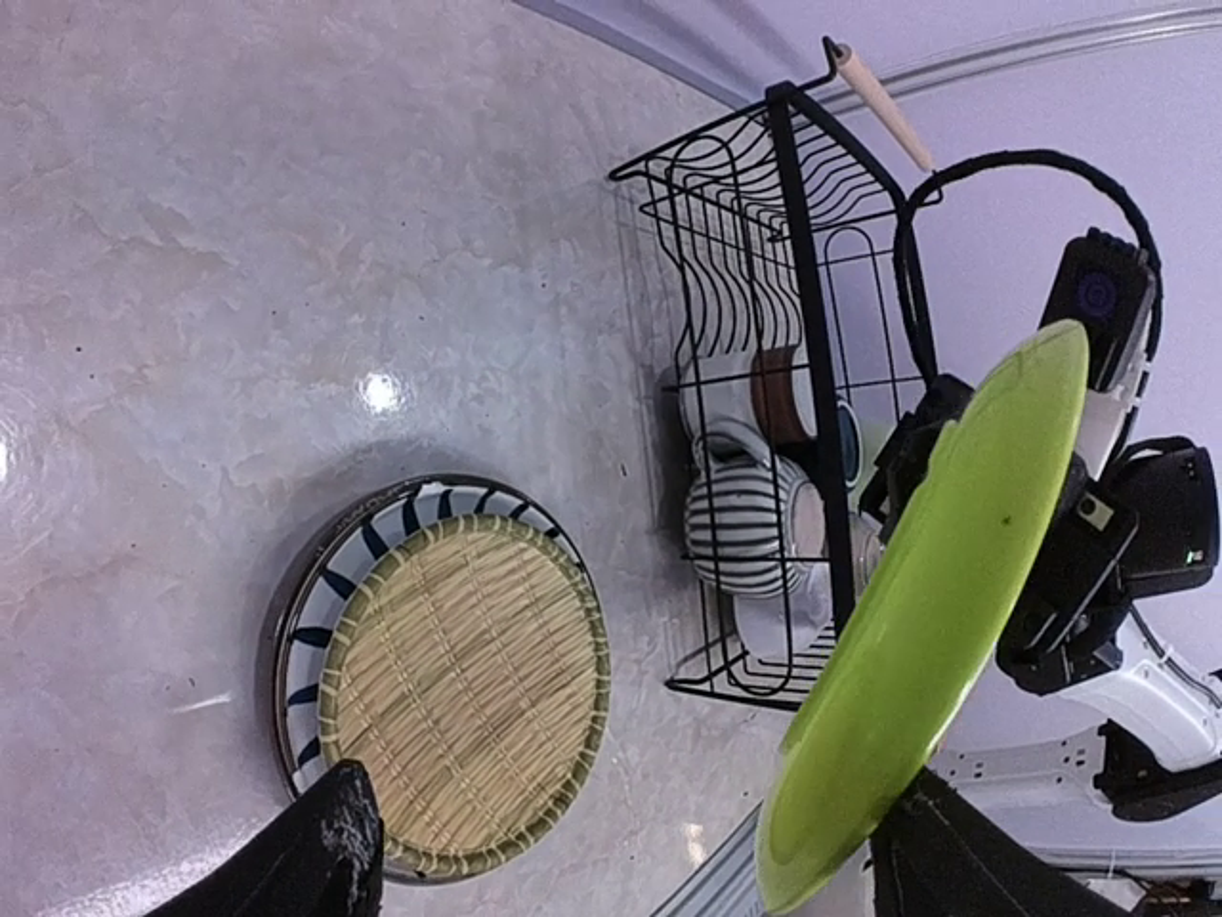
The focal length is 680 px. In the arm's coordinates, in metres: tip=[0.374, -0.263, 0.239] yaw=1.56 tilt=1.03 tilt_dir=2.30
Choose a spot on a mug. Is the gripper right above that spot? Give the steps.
Mug: at (749, 516)
Spot straight below the gripper: (197, 646)
Offset right in the picture ~ 0.307 m
Offset up in the picture ~ 0.065 m
Picture right, in the arm's axes = (cos(yaw), sin(yaw)) = (cos(1.56), sin(1.56)) = (0.011, 1.000)
Picture up, in the arm's axes = (-sin(yaw), cos(yaw)) = (-1.000, 0.011)
Move = offset right * picture right + offset up * picture up = 0.307 * (0.011, 1.000) + 0.065 * (-1.000, 0.011) = (-0.062, 0.308) m
New position = tip + move = (0.374, -0.263) + (-0.062, 0.308) = (0.312, 0.045) m
Length of the move = sqrt((-0.062)**2 + 0.308**2) = 0.314 m
Lined up (within 0.02 m)? 0.314 >= 0.02, so no
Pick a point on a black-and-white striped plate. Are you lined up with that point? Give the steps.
Black-and-white striped plate: at (379, 524)
Spot straight below the gripper: (197, 646)
Offset right in the picture ~ 0.073 m
Offset up in the picture ~ 0.055 m
Picture right, in the arm's axes = (cos(yaw), sin(yaw)) = (cos(1.56), sin(1.56)) = (0.011, 1.000)
Picture up, in the arm's axes = (-sin(yaw), cos(yaw)) = (-1.000, 0.011)
Move = offset right * picture right + offset up * picture up = 0.073 * (0.011, 1.000) + 0.055 * (-1.000, 0.011) = (-0.054, 0.074) m
New position = tip + move = (0.374, -0.263) + (-0.054, 0.074) = (0.320, -0.189) m
Length of the move = sqrt((-0.054)**2 + 0.074**2) = 0.092 m
Lined up (within 0.02 m)? 0.092 >= 0.02, so no
